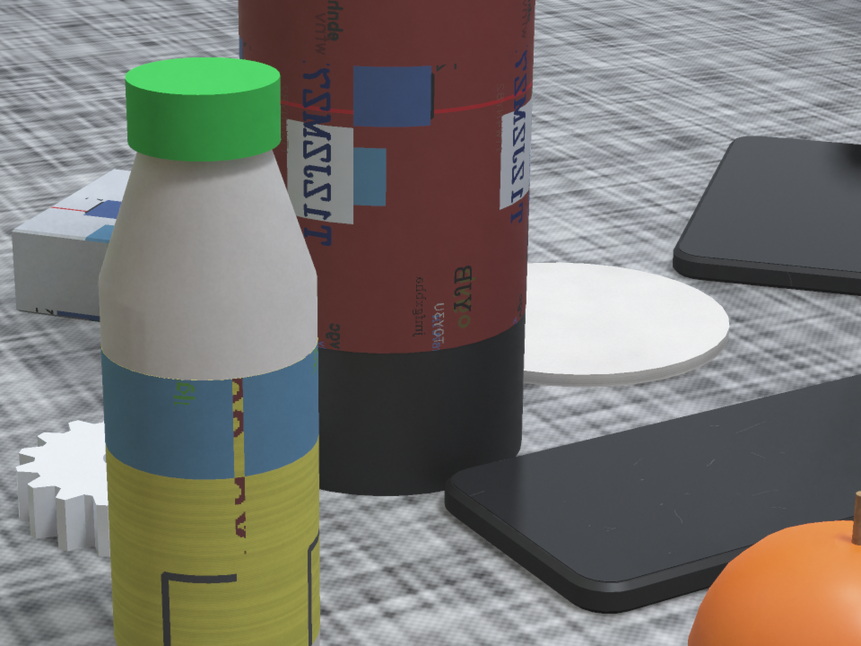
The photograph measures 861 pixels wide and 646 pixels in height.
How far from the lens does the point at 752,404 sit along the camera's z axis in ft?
1.93

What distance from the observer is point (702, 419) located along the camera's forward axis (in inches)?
22.78

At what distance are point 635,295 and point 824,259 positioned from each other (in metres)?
0.07

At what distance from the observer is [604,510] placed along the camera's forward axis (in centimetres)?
52.4

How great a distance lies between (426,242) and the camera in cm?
52.6

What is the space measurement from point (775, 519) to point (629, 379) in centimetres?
11.0

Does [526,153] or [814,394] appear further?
[814,394]

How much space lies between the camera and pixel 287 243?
0.41 m

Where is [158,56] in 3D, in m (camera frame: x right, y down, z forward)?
(-0.129, -0.126, 0.998)

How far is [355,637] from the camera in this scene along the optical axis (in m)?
0.48

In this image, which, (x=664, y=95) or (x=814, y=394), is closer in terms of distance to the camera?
(x=814, y=394)

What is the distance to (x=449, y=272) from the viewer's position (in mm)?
532

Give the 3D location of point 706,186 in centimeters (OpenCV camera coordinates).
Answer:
(10.6, -5.3, 81.2)

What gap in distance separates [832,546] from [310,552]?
0.11m

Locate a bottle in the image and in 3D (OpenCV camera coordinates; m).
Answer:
[210, 370], at (-0.043, 0.009, 0.408)

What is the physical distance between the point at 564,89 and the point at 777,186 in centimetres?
18.7

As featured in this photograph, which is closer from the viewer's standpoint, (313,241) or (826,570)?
(826,570)

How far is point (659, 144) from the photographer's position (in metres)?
0.87
